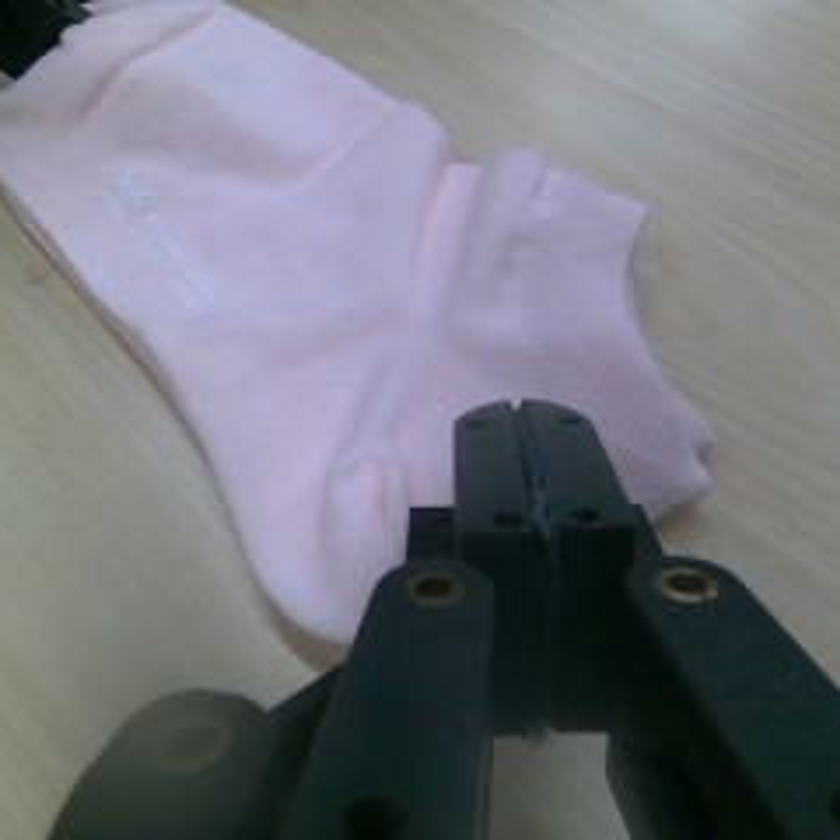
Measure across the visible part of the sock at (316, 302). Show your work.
Actual span ≈ 8.2 cm
Opposite edges: (172, 397), (537, 157)
Apparent span = √((537 − 172)² + (397 − 157)²) = 437 px
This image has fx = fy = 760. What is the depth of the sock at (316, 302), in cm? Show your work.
Depth = focal length × actual span / apparent span = 760 × 8.2 / 437 = 14.3 cm
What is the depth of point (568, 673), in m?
0.072
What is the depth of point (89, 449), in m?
0.134
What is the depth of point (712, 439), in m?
0.130
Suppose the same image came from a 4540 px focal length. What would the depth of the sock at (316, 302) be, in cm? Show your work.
Depth = focal length × actual span / apparent span = 4540 × 8.2 / 437 = 85.2 cm
